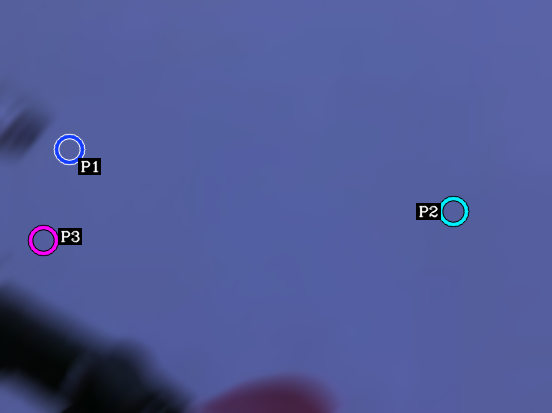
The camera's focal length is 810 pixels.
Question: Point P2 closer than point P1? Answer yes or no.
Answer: yes

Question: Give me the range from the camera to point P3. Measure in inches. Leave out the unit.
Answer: 26.4

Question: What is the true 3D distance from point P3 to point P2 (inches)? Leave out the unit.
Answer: 13.3

